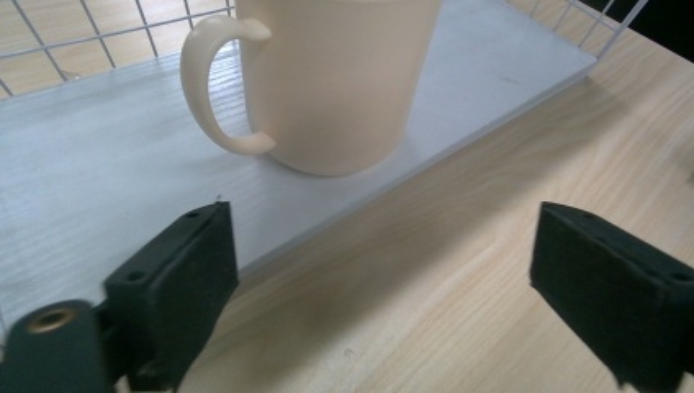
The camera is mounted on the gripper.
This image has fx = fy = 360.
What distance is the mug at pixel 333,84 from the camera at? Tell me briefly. Its depth is about 13.4 cm.
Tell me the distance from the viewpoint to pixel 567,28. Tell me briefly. 34.0 cm.
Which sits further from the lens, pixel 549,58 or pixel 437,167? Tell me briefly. The more distant is pixel 549,58.
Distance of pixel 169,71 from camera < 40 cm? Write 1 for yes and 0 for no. 1
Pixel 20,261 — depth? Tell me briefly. Maybe 13.9 cm.
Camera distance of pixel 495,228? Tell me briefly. Its depth is about 19.7 cm.
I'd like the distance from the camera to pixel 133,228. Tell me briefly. Maybe 15.3 cm.
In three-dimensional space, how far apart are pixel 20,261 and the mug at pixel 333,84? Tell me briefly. About 14.1 cm apart.
